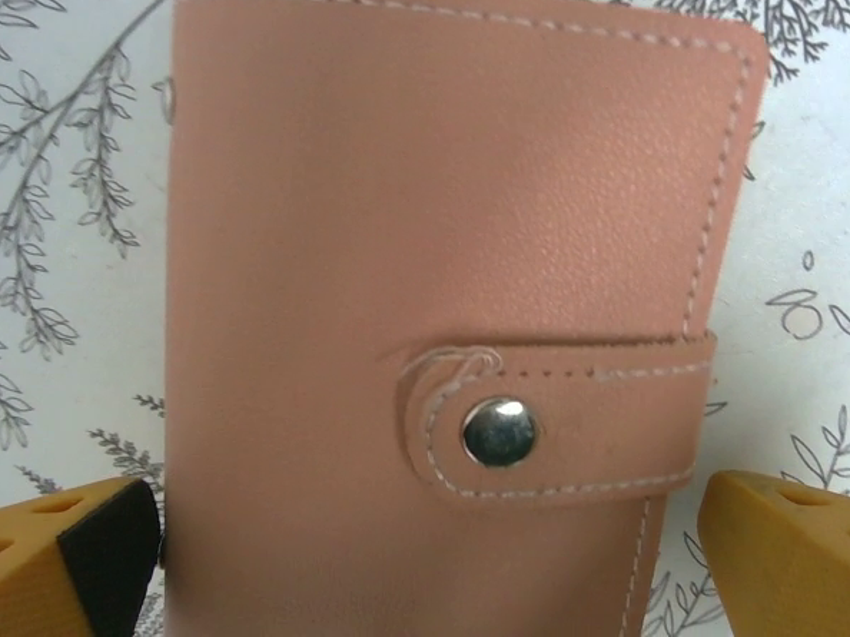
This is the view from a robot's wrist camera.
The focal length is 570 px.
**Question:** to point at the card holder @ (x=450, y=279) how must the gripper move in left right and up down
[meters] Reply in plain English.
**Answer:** 0.002 m to the right and 0.044 m up, then it's aligned.

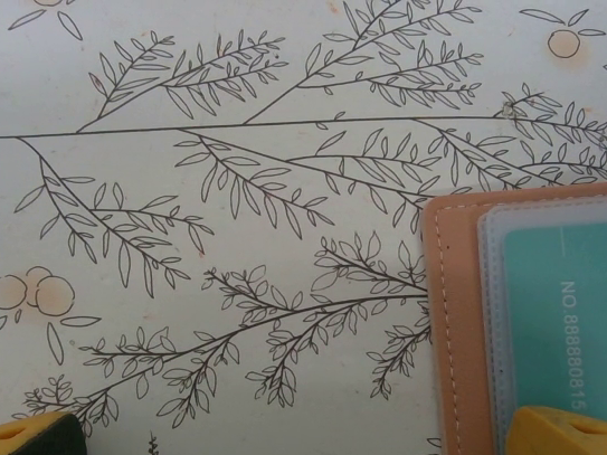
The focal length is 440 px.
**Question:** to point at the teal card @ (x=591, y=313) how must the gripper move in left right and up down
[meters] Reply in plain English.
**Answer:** 0.064 m to the right and 0.022 m up, then it's aligned.

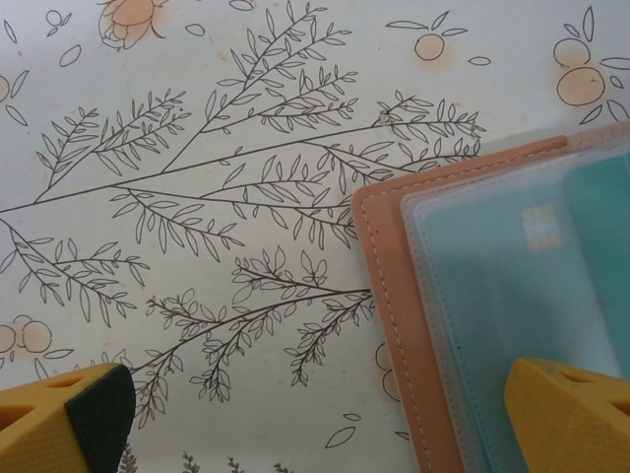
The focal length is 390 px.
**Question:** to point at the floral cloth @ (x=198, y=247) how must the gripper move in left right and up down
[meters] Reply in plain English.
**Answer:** 0.034 m to the left and 0.021 m up, then it's aligned.

